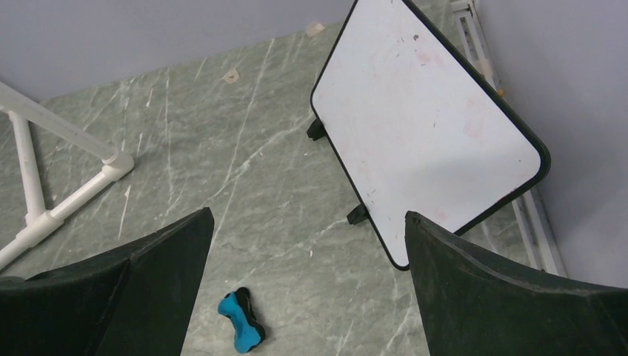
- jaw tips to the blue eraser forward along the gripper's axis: 5.4 centimeters
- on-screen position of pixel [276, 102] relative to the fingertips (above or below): above
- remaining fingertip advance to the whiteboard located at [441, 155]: 13.7 centimeters
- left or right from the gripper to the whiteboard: right
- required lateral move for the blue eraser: left
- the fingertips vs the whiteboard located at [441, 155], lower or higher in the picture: lower
